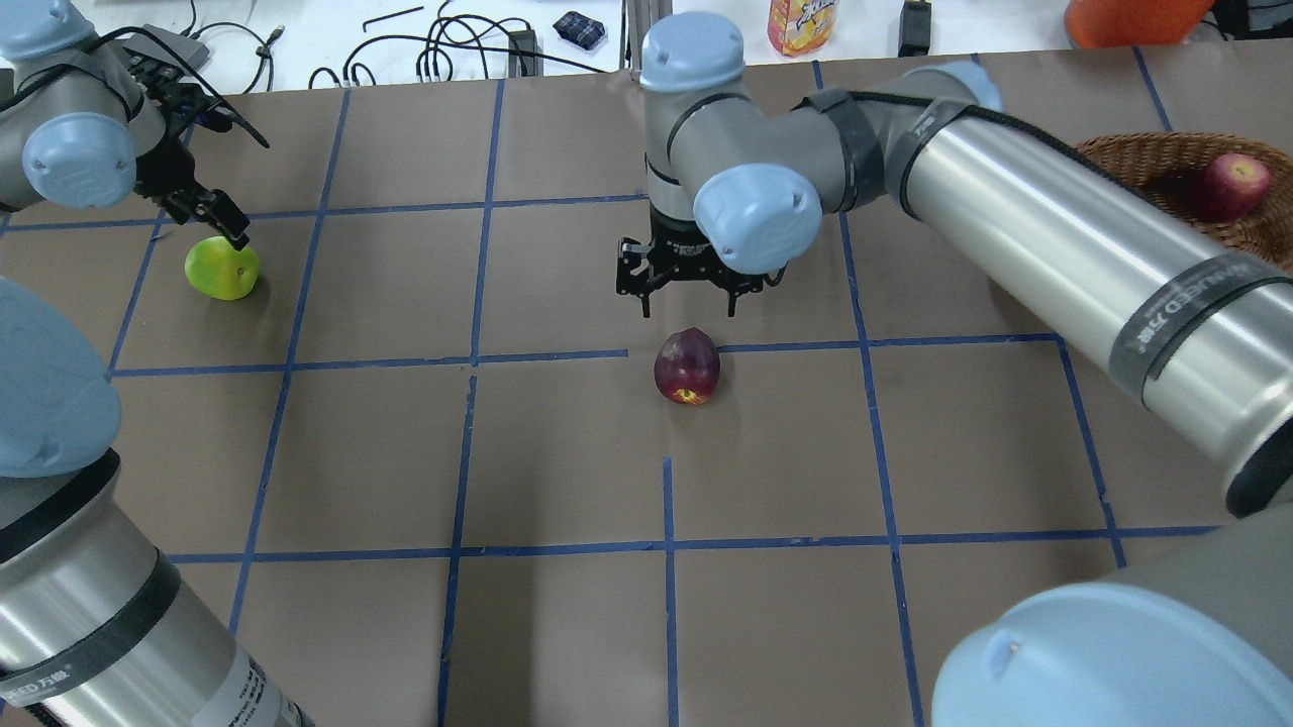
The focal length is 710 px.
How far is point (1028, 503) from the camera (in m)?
0.79
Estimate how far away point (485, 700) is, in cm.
73.3
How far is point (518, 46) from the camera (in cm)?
119.3
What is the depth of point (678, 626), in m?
0.75
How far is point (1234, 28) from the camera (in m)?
1.12
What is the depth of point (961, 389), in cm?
84.2
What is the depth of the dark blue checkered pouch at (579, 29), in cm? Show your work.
Physical size ≈ 8.8 cm
Edges: (557, 17), (601, 41)
Size in the image = sqrt((601 - 557)^2 + (41 - 17)^2) = 50 px
Depth = focal length * physical size / size in the image = 710 * 8.8 / 50 = 125.0 cm
